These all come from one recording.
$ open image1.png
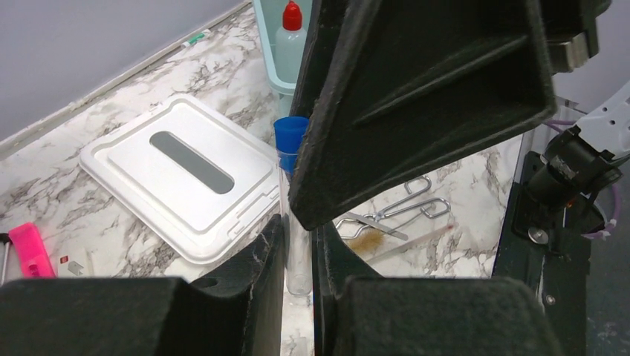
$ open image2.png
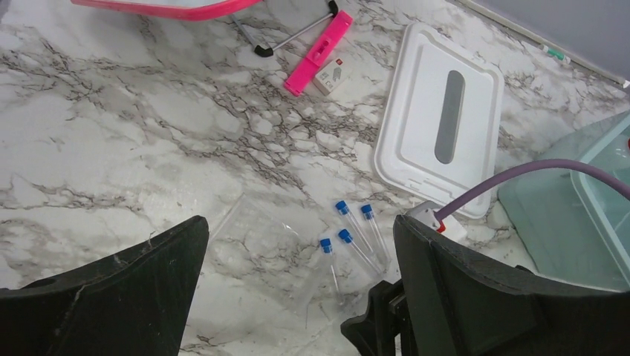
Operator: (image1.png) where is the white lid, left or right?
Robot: left
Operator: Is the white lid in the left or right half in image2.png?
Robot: right
